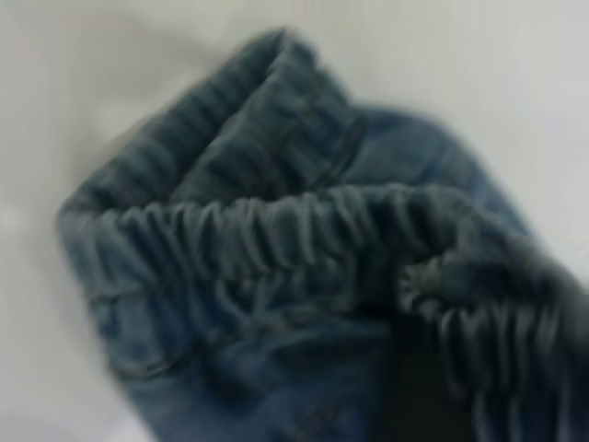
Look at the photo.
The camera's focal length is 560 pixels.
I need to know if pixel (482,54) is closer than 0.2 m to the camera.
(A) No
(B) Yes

(A)

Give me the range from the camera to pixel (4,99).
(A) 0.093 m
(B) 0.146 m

(B)

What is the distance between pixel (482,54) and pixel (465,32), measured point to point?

0.013 m

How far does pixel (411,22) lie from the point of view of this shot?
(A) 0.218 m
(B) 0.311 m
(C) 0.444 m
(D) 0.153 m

(A)

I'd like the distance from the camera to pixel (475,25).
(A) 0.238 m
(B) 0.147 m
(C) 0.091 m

(A)

